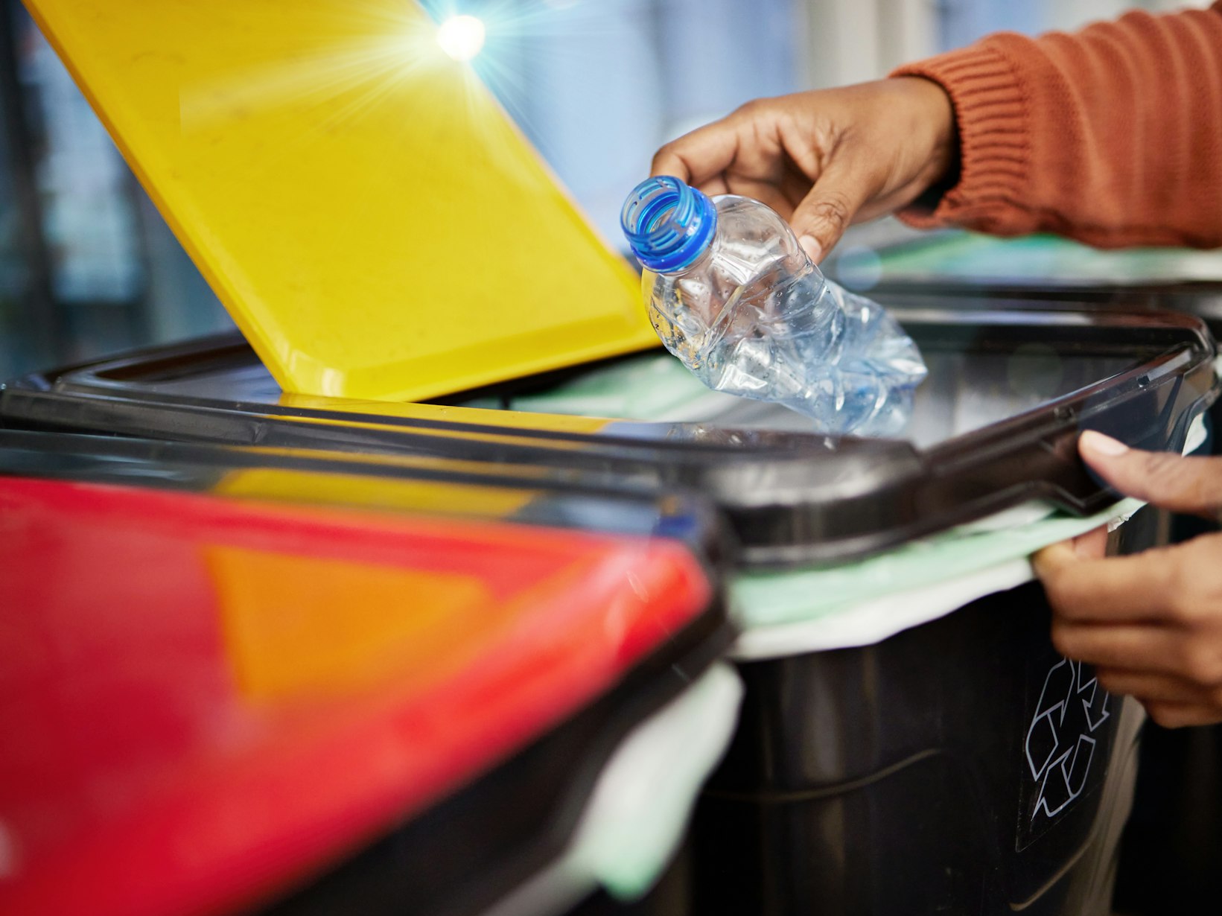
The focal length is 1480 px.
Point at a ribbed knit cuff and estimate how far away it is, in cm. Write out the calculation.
Position in the image: (978, 135)
Edges: (977, 226), (983, 39)
Span in the image = √((983 − 977)² + (226 − 39)²) = 187 px
Physical span ≈ 8.0 cm
Distance from the camera = focal length × physical span ÷ span in the image = 1480 × 8.0 ÷ 187 = 63.3 cm
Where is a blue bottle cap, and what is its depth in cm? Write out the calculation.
Position in the image: (667, 223)
Edges: (645, 180), (689, 264)
Span in the image = √((689 − 645)² + (264 − 180)²) = 95 px
Physical span ≈ 3.1 cm
Distance from the camera = focal length × physical span ÷ span in the image = 1480 × 3.1 ÷ 95 = 48.3 cm
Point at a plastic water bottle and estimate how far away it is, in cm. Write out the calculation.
Position in the image: (767, 310)
Edges: (624, 205), (907, 420)
Span in the image = √((907 − 624)² + (420 − 205)²) = 355 px
Physical span ≈ 13.9 cm
Distance from the camera = focal length × physical span ÷ span in the image = 1480 × 13.9 ÷ 355 = 57.9 cm
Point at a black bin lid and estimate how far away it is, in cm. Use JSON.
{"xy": [1173, 278], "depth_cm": 70.0}
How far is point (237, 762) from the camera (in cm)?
30.4
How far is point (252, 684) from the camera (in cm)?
32.3
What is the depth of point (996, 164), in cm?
63.8
